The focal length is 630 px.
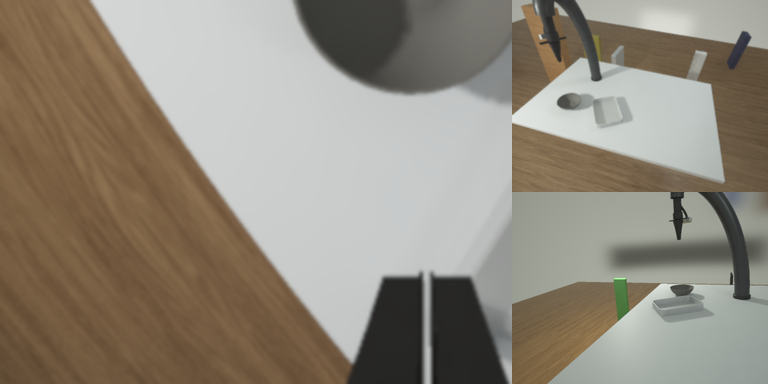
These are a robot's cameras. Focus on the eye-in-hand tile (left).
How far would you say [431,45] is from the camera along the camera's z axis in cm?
41.1

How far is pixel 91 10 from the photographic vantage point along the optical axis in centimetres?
148.8

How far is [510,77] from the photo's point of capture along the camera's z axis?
1.377ft

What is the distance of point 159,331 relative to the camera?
1871 millimetres

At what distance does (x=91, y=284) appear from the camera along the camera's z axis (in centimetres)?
185.7
